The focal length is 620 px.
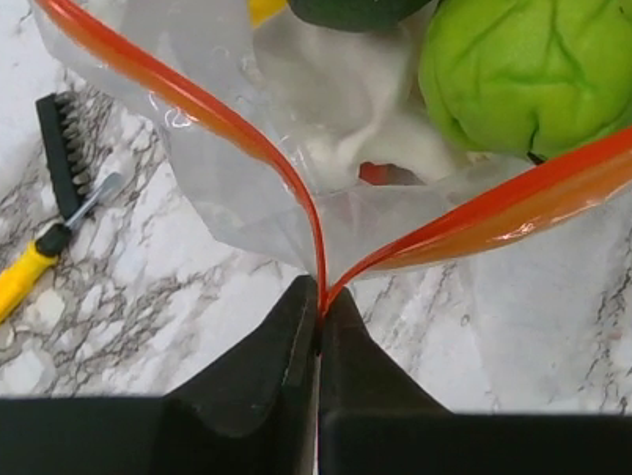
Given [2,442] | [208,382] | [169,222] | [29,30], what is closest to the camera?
[2,442]

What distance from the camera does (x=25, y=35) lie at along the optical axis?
40.1cm

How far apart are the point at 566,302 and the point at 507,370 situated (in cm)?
4.3

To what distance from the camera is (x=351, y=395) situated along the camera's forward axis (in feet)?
0.264

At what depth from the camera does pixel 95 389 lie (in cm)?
37.4

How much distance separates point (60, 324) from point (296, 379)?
1.098ft

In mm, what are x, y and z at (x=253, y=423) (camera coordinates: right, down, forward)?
(-7, 20, 68)

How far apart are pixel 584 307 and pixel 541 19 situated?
168mm

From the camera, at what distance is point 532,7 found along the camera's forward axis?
0.158 metres

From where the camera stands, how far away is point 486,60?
16.4 centimetres

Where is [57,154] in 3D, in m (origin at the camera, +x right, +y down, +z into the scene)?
(-0.156, -0.050, 0.377)

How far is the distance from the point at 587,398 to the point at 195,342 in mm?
207

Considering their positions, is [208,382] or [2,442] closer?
[2,442]

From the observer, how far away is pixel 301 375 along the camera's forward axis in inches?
3.56

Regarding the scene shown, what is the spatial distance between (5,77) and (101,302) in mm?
164

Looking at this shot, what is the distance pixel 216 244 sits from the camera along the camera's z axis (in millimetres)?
348

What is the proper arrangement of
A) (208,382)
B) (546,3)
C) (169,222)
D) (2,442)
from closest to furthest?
(2,442) → (208,382) → (546,3) → (169,222)

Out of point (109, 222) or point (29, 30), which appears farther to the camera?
point (29, 30)

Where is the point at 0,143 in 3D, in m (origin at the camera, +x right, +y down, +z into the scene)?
(-0.204, -0.061, 0.405)

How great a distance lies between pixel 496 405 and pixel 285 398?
24.0cm

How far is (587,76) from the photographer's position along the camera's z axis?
15.5 cm

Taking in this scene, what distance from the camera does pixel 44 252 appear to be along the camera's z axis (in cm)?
37.2
